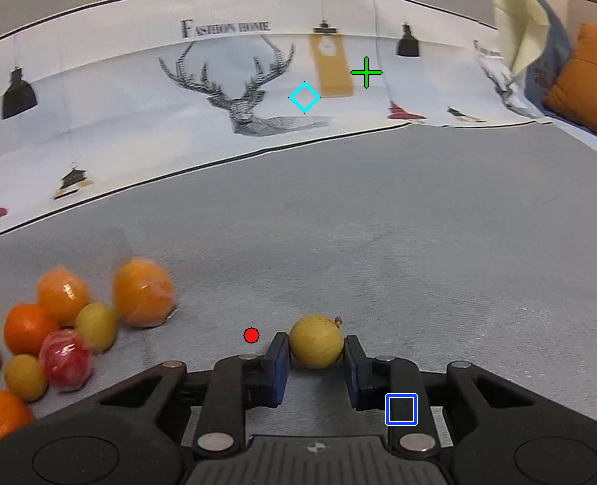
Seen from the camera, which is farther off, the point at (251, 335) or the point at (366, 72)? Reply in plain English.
That's the point at (366, 72).

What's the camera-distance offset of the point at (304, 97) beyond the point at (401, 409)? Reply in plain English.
0.406 meters, approximately.

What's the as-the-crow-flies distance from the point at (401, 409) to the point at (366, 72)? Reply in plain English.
Close to 0.548 meters.

